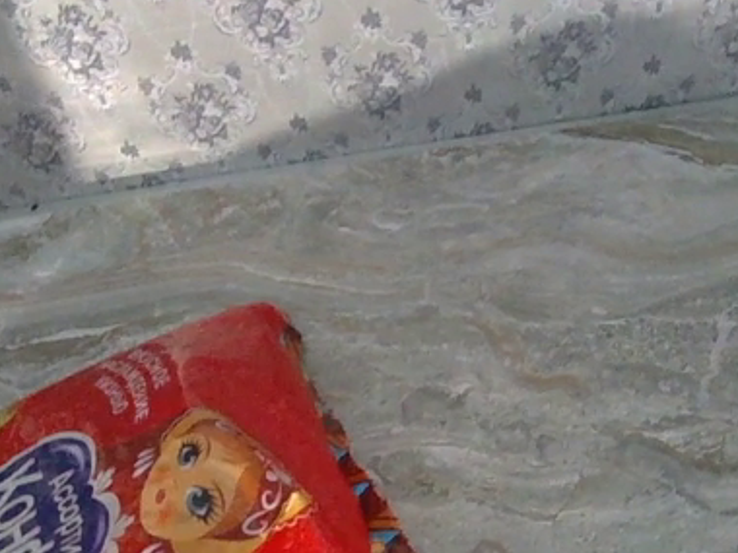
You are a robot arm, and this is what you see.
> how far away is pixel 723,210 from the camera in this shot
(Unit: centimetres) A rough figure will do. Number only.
42
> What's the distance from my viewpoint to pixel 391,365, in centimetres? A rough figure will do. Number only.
39
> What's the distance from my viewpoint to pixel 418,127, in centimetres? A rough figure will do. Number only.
51
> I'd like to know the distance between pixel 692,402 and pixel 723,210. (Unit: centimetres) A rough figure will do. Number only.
13
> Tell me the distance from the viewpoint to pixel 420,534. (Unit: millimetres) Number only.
328
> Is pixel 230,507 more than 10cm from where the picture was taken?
yes
